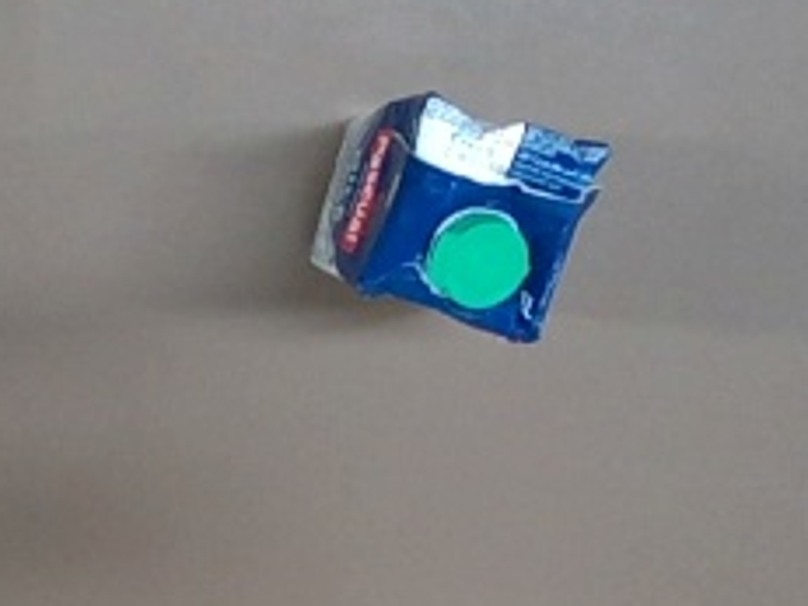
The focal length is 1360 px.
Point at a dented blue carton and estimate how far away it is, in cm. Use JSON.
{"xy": [456, 211], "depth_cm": 43.5}
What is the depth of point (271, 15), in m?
0.625
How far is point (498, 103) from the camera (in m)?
0.631
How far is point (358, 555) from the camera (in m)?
0.673
